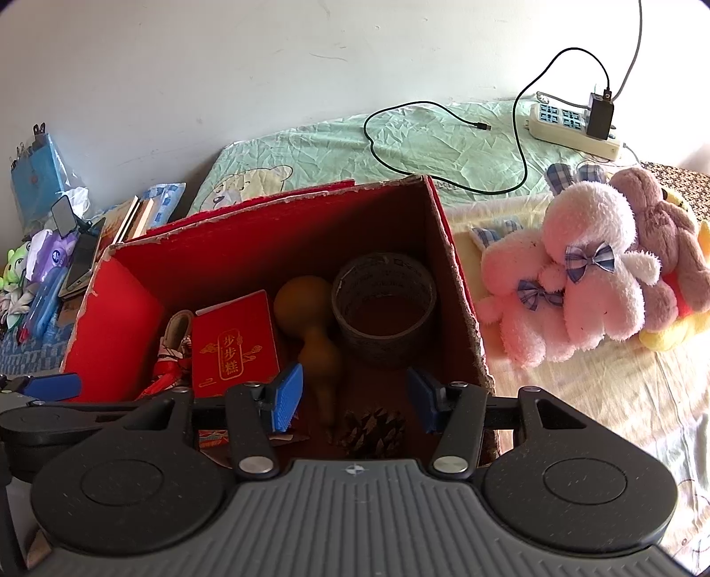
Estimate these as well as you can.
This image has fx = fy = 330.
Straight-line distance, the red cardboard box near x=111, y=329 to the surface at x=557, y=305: 389 millimetres.
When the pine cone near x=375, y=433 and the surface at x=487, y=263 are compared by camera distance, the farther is the surface at x=487, y=263.
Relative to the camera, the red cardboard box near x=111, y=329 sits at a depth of 241 millimetres.
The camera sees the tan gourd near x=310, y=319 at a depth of 271 millimetres.
